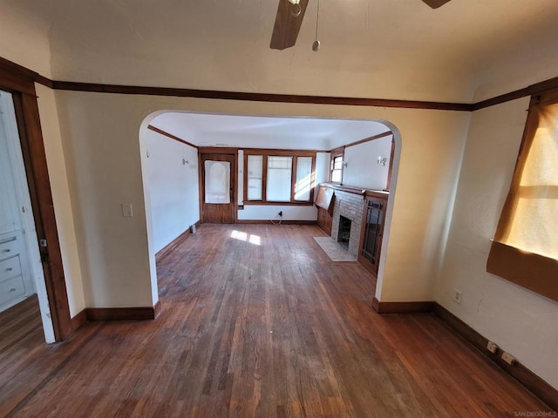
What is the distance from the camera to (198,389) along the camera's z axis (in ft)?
5.01

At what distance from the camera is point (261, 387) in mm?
1553

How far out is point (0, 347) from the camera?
180 centimetres

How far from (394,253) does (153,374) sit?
2342 mm

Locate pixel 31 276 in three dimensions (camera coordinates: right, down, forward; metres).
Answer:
(-2.79, 0.76, 2.52)

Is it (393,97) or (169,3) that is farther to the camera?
(393,97)

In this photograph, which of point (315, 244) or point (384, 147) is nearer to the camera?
point (384, 147)

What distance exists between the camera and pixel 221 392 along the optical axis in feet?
4.96

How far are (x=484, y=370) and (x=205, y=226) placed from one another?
5.46 meters

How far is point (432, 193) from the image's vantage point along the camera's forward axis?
2.19 m

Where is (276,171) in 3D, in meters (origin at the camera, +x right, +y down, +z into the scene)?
(-0.06, -1.05, 6.16)

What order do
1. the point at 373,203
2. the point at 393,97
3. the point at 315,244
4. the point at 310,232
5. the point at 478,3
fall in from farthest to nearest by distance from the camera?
1. the point at 310,232
2. the point at 315,244
3. the point at 373,203
4. the point at 393,97
5. the point at 478,3

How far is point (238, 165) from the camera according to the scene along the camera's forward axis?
5996 millimetres

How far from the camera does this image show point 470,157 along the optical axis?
205 centimetres

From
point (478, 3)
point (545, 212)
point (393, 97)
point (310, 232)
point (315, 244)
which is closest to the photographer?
point (478, 3)

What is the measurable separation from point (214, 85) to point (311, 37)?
85cm

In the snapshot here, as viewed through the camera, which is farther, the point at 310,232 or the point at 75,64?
the point at 310,232

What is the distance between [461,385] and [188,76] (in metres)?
3.14

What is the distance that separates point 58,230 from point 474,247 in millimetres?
3569

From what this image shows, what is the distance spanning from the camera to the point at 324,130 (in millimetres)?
4887

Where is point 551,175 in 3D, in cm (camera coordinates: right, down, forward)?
(180, -22, 148)

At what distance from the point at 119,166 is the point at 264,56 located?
1531mm

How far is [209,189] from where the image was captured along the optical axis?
6086mm
